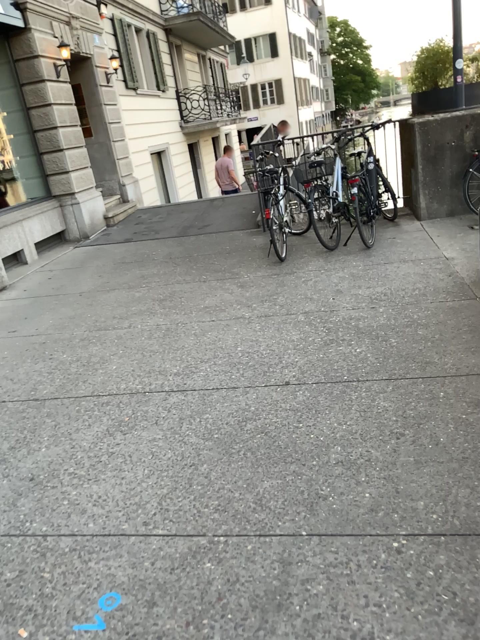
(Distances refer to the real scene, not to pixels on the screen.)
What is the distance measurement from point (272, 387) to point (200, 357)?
27.6 inches

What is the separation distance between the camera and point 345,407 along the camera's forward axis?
266cm

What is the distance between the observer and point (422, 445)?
2.29m

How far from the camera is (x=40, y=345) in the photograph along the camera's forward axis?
4.16 m

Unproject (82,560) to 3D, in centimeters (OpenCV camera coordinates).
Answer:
(-58, 88, 193)

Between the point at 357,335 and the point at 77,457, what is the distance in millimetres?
1871

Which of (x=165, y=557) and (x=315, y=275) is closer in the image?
(x=165, y=557)

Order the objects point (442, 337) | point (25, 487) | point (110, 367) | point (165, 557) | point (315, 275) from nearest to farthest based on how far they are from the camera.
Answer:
point (165, 557) → point (25, 487) → point (442, 337) → point (110, 367) → point (315, 275)

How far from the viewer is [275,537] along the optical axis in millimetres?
1910

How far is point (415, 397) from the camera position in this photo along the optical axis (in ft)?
8.68

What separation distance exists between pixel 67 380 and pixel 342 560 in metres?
2.26

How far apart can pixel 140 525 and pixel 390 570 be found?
0.94 metres

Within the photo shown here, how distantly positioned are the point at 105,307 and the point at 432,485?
3.48 metres

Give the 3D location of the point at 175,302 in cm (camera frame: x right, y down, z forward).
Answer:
(-58, -14, 466)

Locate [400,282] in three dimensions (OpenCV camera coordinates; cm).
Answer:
(128, -29, 429)

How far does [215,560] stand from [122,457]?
83cm

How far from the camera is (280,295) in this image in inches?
175

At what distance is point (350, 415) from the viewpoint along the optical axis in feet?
8.48

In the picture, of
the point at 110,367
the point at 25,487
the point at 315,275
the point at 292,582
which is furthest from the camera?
the point at 315,275

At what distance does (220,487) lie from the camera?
2.21 metres

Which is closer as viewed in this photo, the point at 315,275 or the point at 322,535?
the point at 322,535

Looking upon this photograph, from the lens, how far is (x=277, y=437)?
2.50m
